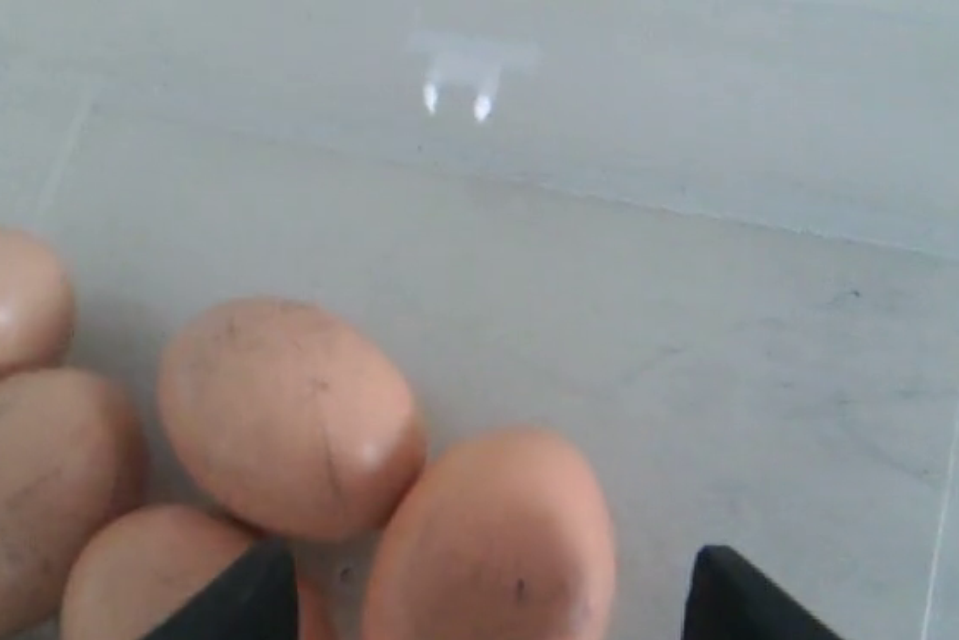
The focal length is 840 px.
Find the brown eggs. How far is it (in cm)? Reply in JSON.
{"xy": [490, 594], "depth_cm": 13.2}
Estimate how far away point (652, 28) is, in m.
0.212
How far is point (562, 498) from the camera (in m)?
0.138
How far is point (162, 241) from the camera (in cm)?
22.3
